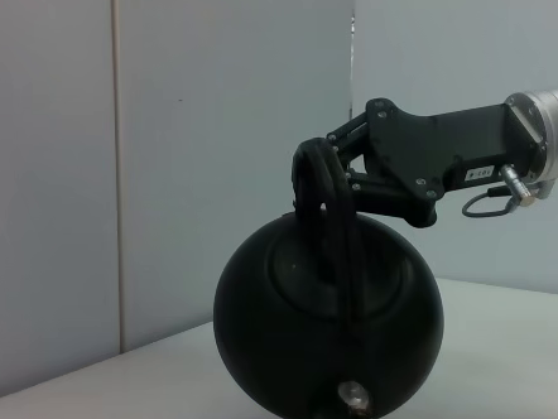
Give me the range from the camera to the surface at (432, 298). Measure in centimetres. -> Estimated at 39.2 cm.
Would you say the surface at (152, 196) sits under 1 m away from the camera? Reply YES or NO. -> YES
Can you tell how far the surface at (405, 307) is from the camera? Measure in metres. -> Looks like 0.376 m.
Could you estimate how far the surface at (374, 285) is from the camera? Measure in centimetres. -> About 37.3 cm from the camera.
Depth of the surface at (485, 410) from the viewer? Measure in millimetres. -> It's about 516 mm away.
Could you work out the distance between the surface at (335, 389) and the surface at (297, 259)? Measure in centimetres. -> Best guess: 6.6 cm.
